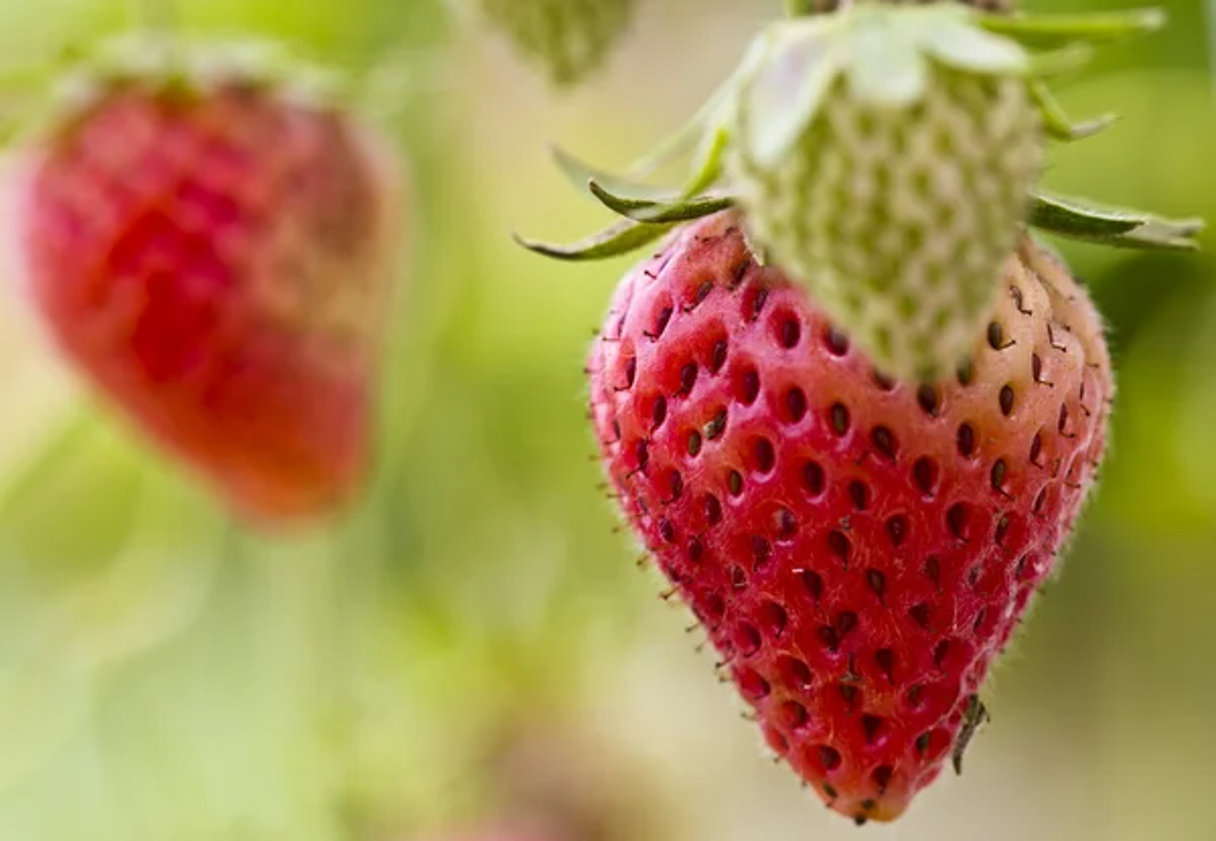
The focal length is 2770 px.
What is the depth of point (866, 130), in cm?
15.3
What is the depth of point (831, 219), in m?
0.153
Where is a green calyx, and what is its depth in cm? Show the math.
Pixel: (193, 69)
Opposite edges: (69, 69), (345, 80)
Size in the image = sqrt((345 - 69)^2 + (80 - 69)^2) = 276 px
True size: about 2.7 cm
Distance = focal length * true size / size in the image = 2770 * 2.7 / 276 = 27.1 cm
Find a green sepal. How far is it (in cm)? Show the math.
Pixel: (1111, 225)
Opposite edges: (1030, 211), (1198, 244)
Size in the image = sqrt((1198 - 1030)^2 + (244 - 211)^2) = 171 px
True size: about 1.1 cm
Distance = focal length * true size / size in the image = 2770 * 1.1 / 171 = 17.8 cm
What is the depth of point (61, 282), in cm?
27.1
